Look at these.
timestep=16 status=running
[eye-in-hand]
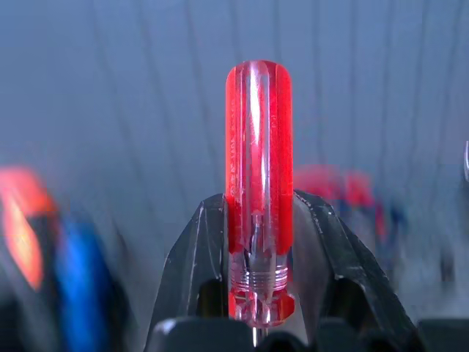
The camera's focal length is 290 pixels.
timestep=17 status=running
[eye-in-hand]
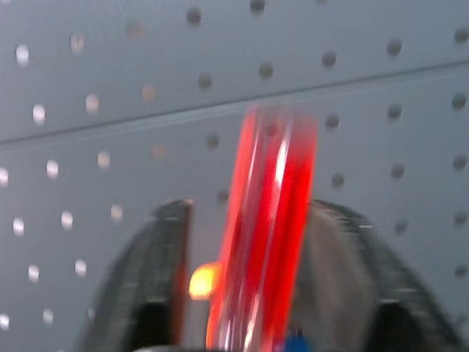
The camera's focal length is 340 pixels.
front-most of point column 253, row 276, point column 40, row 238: point column 253, row 276
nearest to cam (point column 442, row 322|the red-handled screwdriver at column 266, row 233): point column 442, row 322
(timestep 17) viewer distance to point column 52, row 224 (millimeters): 158
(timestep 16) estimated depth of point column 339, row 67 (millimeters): 185
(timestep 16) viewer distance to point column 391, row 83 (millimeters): 194
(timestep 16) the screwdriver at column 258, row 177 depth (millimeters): 88
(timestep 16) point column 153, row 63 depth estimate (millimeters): 172
